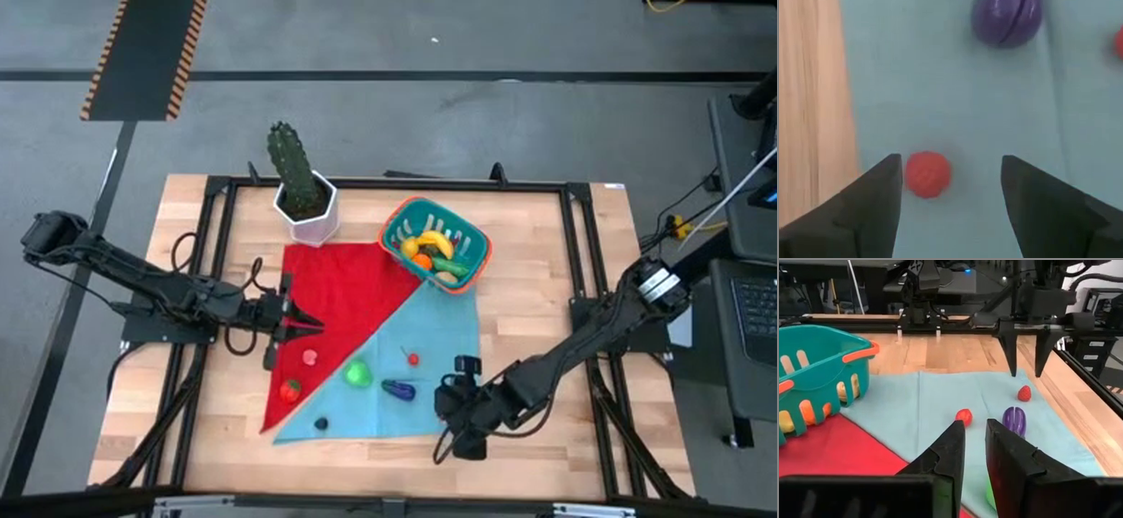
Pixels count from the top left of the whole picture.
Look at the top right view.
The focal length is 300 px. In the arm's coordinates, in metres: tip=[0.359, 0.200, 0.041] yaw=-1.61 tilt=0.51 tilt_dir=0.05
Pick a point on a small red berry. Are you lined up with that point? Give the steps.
Small red berry: at (927, 174)
Going straight down, the gripper lands at: (954, 170)
Error right in the picture ≈ -0.012 m
Error up in the picture ≈ -0.002 m
Picture right, in the arm's axes = (cos(yaw), sin(yaw)) = (cos(-1.61), sin(-1.61)) = (-0.039, -0.999)
Picture up, in the arm's axes = (-sin(yaw), cos(yaw)) = (0.999, -0.039)
Move = error right × picture right + error up × picture up = -0.012 × (-0.039, -0.999) + (-0.002) × (0.999, -0.039) = (-0.002, 0.012) m
New position = tip + move = (0.359, 0.200) + (-0.002, 0.012) = (0.357, 0.212) m
Length of the move = √((-0.002)² + 0.012²) = 0.012 m
Lined up (within 0.02 m)? 0.012 < 0.02, so yes
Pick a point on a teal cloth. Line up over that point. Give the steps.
Teal cloth: at (1113, 141)
Going straight down, the gripper lands at: (954, 170)
Error right in the picture ≈ 0.084 m
Error up in the picture ≈ 0.014 m
Picture right, in the arm's axes = (cos(yaw), sin(yaw)) = (cos(-1.61), sin(-1.61)) = (-0.039, -0.999)
Picture up, in the arm's axes = (-sin(yaw), cos(yaw)) = (0.999, -0.039)
Move = error right × picture right + error up × picture up = 0.084 × (-0.039, -0.999) + 0.014 × (0.999, -0.039) = (0.011, -0.084) m
New position = tip + move = (0.359, 0.200) + (0.011, -0.084) = (0.370, 0.116) m
Length of the move = √(0.011² + (-0.084)²) = 0.085 m
Already lined up (within 0.02 m)? 0.085 ≥ 0.02, so no
